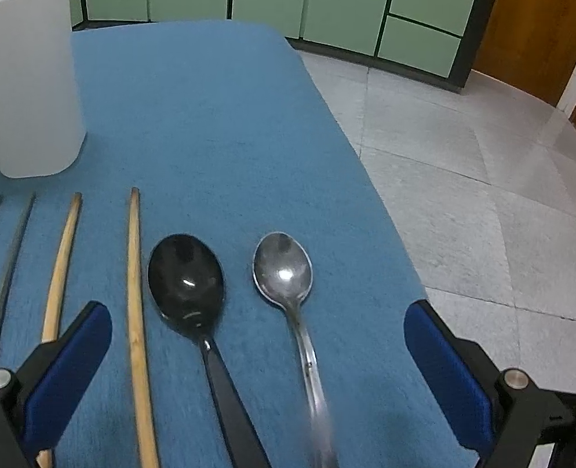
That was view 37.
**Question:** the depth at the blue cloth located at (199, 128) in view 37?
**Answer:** ~0.240 m

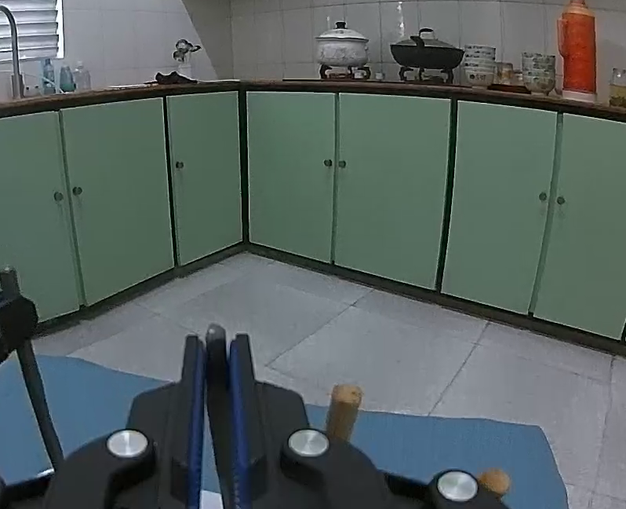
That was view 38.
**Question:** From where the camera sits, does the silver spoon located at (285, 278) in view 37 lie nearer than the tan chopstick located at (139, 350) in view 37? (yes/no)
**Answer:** no

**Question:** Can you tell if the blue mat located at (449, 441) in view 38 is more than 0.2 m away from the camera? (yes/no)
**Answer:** yes

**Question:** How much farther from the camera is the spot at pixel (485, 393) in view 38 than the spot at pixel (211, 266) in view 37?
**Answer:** 1.116 m

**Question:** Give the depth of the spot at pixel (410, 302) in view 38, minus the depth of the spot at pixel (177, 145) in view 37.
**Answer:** 1.582 m

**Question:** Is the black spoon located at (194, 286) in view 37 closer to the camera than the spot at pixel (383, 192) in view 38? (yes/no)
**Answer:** yes

